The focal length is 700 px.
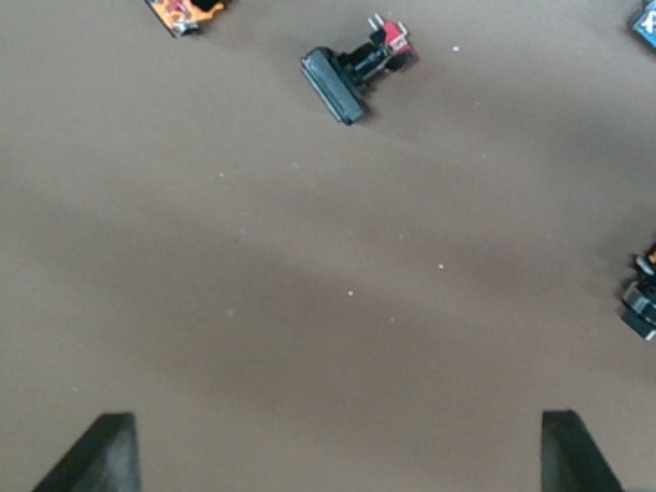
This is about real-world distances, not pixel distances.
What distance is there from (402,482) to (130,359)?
0.230 metres

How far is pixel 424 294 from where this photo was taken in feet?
1.583

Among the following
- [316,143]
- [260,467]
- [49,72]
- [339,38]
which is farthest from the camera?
[260,467]

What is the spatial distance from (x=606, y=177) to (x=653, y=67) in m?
0.072

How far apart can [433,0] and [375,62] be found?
5.2 centimetres

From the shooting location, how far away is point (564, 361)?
1.554 ft

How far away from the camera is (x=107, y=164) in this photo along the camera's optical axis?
20.07 inches

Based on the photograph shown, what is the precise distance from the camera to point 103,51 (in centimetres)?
47.9

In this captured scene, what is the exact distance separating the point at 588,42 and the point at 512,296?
0.173 metres

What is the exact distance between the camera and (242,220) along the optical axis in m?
0.498

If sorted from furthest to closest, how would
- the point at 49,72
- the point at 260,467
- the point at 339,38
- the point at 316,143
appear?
the point at 260,467, the point at 49,72, the point at 316,143, the point at 339,38

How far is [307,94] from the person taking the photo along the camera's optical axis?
1.485ft

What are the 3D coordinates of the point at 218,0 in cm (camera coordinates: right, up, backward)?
(-6.8, 15.2, -42.7)

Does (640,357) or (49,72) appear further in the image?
(49,72)

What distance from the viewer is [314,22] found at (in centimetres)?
43.4

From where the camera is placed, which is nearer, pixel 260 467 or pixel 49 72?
pixel 49 72

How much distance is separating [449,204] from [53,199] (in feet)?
0.963

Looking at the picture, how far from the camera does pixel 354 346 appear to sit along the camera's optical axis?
0.511m

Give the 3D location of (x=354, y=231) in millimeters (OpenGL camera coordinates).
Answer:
(18, 11, -479)

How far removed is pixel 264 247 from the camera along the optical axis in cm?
50.1

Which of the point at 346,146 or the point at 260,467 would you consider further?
the point at 260,467

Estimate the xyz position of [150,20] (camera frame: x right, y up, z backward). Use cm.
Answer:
(-11.8, 15.0, -46.2)

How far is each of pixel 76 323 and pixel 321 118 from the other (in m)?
0.264
